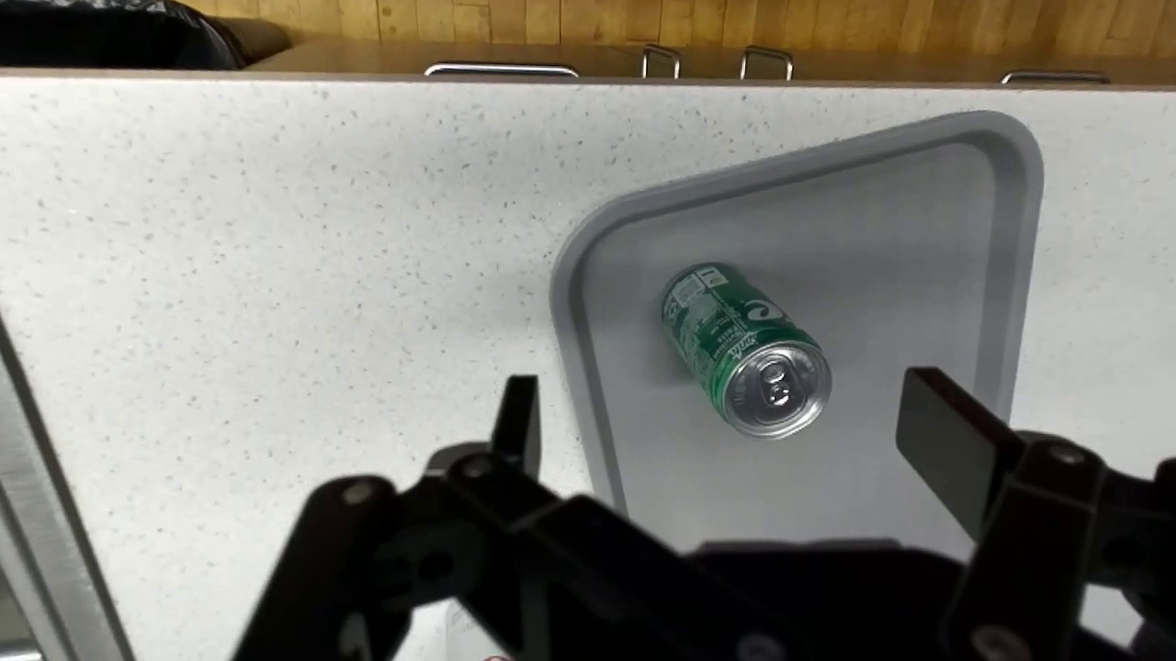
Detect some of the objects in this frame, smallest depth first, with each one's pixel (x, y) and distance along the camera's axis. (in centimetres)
1. green soda can: [763, 374]; 30.8 cm
2. gray plastic tray: [897, 249]; 41.9 cm

